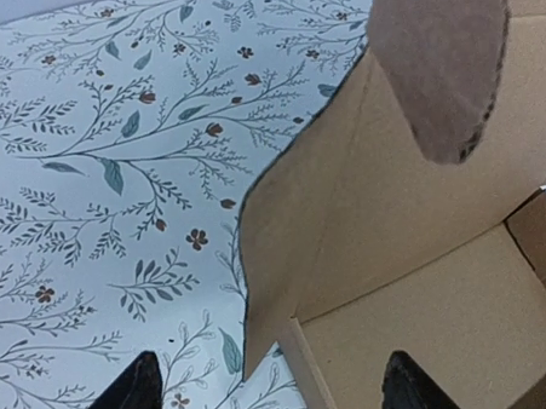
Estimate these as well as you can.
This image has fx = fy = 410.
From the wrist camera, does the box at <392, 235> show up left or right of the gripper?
right
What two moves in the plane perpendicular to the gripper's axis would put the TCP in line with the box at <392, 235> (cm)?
right 6.8, down 4.7
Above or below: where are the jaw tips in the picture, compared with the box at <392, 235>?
below
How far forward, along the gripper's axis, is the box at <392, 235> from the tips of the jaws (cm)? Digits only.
12.8
